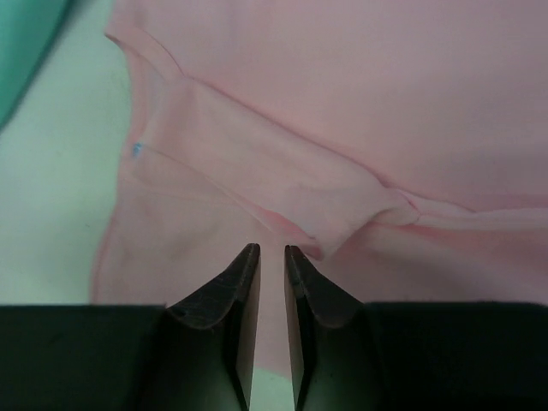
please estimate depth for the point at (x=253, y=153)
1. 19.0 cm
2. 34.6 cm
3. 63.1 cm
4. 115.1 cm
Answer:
1. 19.0 cm
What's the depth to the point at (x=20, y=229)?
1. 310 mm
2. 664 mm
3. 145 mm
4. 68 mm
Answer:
1. 310 mm
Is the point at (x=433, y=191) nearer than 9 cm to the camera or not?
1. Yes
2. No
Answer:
2. No
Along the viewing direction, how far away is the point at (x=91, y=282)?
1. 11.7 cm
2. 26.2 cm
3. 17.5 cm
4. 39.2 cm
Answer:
2. 26.2 cm
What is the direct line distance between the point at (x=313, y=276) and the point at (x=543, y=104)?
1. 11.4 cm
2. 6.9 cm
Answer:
1. 11.4 cm
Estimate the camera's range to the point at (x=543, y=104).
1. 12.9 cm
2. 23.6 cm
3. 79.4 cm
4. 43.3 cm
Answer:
1. 12.9 cm
